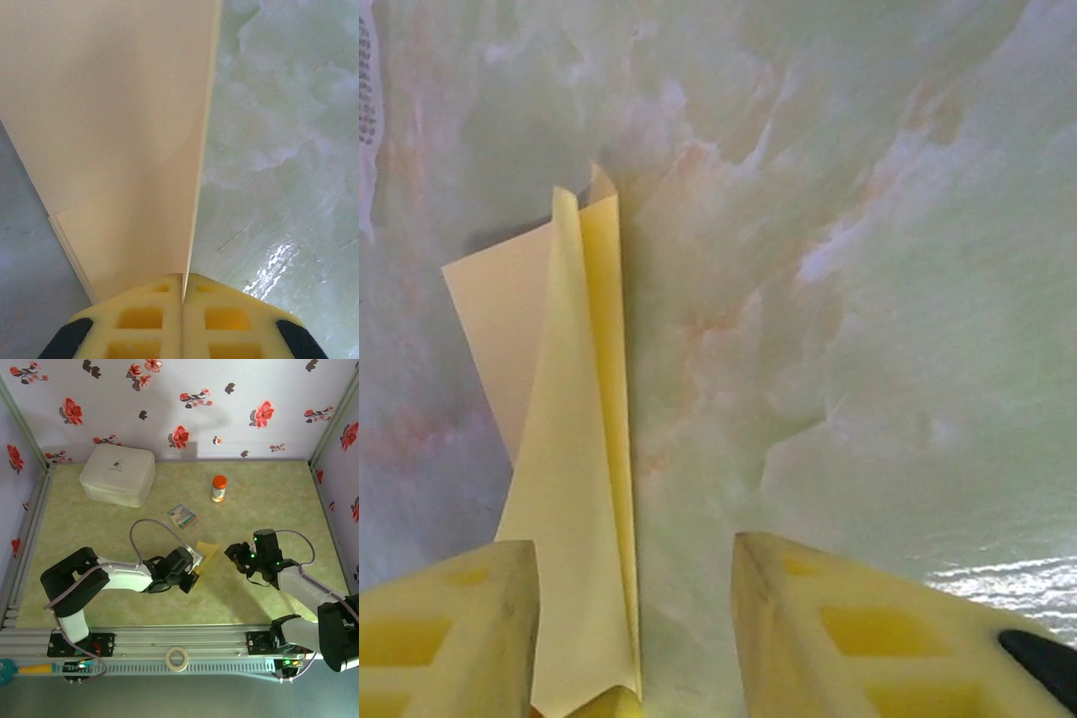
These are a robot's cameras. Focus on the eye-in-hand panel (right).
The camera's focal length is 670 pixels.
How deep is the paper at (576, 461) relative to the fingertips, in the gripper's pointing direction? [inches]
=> 2.8 inches.
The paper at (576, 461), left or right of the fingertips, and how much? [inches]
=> Left 0.5 inches.
